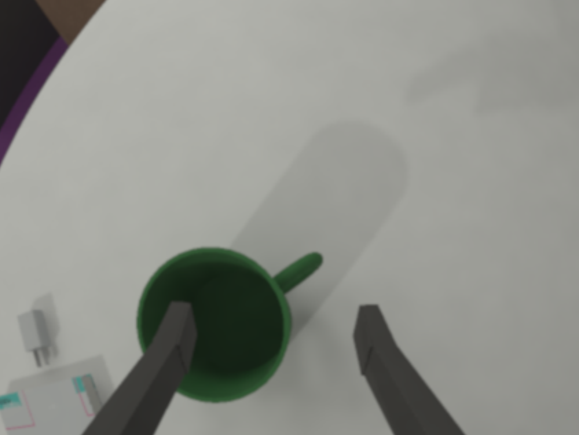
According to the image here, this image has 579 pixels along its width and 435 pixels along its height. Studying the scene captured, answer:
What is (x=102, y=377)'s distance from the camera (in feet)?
0.85

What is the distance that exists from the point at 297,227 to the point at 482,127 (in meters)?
0.23

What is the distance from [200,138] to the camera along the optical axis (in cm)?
32.5

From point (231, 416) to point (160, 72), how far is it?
0.37 meters

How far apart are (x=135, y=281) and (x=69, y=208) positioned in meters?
0.12

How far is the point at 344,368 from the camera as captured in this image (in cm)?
26.3

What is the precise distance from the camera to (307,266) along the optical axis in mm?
203

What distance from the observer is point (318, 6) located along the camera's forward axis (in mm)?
378

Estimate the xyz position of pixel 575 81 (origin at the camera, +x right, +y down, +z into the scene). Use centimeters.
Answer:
(43.2, -19.9, 34.8)

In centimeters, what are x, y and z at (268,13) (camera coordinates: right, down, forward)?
(-2.6, -26.1, 37.6)

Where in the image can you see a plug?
(35,333)

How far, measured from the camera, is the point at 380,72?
1.130 ft

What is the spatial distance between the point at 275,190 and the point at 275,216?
0.03m

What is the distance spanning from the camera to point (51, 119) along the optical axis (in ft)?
1.12

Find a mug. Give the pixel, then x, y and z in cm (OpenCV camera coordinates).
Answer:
(226,318), at (-5.3, 8.6, 27.3)

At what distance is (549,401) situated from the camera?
239mm
